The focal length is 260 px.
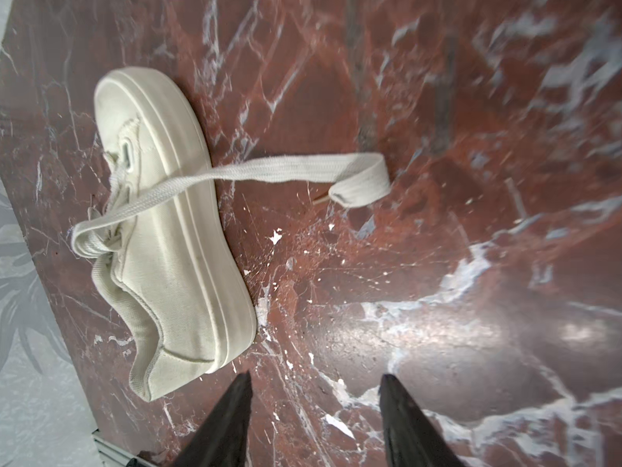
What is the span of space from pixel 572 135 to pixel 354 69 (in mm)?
110

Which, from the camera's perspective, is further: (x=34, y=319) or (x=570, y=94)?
(x=34, y=319)

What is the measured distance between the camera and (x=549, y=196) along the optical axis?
0.123m

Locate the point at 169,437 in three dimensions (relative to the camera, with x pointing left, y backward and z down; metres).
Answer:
(0.224, -0.416, 0.303)

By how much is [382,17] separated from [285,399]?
0.286 m

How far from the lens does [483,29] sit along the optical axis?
0.122 meters

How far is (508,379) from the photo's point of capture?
148mm

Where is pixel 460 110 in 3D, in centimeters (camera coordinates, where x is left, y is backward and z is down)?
(-7.6, -13.4, -5.8)

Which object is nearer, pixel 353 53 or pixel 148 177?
pixel 353 53

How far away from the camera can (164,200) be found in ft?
0.657

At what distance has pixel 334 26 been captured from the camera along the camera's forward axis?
15.6 cm

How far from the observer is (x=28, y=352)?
604mm

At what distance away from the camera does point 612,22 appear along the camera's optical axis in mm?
103

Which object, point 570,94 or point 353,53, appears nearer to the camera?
point 570,94

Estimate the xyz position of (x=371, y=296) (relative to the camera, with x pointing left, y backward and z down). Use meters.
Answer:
(-0.042, -0.181, 0.041)

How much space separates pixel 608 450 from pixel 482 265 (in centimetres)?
10.4

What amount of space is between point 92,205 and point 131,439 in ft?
1.449

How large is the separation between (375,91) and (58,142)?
1.558ft

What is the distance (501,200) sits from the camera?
133 millimetres

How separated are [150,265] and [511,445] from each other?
10.17 inches

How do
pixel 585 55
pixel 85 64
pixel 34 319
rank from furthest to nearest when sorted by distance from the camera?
pixel 34 319
pixel 85 64
pixel 585 55

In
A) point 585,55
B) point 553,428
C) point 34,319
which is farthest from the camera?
point 34,319

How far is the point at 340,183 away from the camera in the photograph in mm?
170
